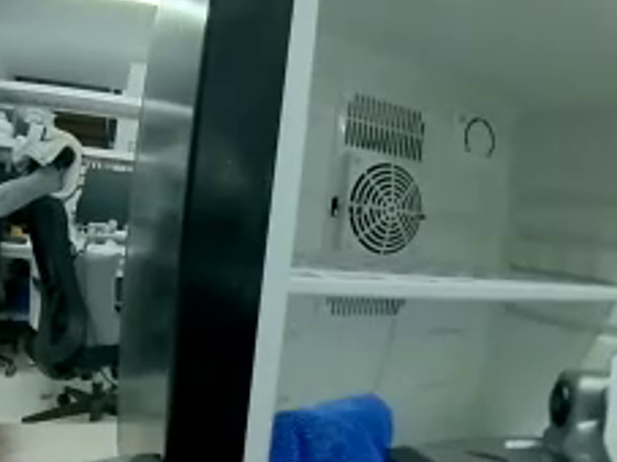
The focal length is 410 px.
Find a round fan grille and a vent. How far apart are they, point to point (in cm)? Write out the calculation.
Round fan grille: pixel (384, 210), depth ≈ 35.0 cm
Vent: pixel (379, 129), depth ≈ 36.0 cm
Difference in the image plane ≈ 7.6 cm
Depth difference = 36.0 - 35.0 = 1.0 cm
Straight-line distance = sqrt(difference in the image plane^2 + depth difference^2) = sqrt(7.6^2 + 1.0^2) = 7.7 cm
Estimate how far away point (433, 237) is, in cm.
39.0
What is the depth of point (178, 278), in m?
0.094
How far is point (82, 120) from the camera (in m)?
3.232
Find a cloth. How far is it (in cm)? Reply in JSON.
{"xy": [324, 452], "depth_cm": 12.4}
